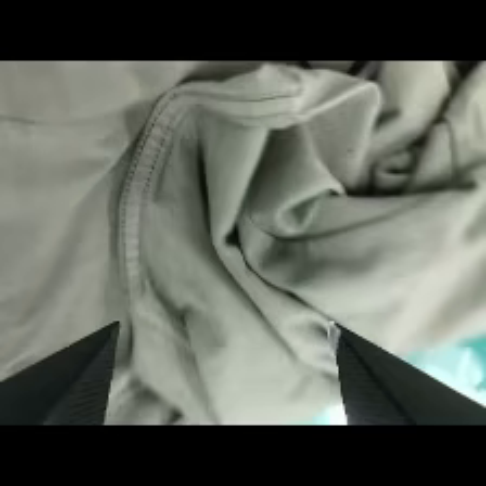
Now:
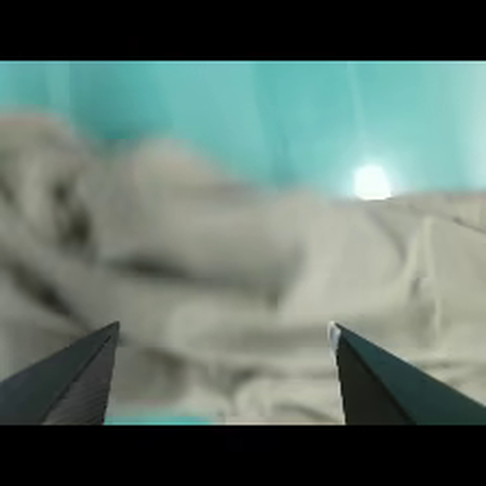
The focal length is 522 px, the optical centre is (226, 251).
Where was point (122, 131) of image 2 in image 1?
out of view
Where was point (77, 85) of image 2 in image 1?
out of view
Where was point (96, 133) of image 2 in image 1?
out of view
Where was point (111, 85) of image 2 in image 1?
out of view
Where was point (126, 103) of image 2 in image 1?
out of view
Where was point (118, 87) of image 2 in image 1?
out of view
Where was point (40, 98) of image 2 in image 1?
out of view
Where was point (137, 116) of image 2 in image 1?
out of view
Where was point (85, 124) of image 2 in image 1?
out of view
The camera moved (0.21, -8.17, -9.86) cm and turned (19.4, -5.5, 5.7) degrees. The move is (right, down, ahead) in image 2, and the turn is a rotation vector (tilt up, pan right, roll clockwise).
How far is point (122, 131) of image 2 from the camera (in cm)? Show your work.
In image 1: out of view, so can't triangulate
Depth ≈ 31.5 cm
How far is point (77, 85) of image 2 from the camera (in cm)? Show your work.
In image 1: out of view, so can't triangulate
Depth ≈ 30.7 cm
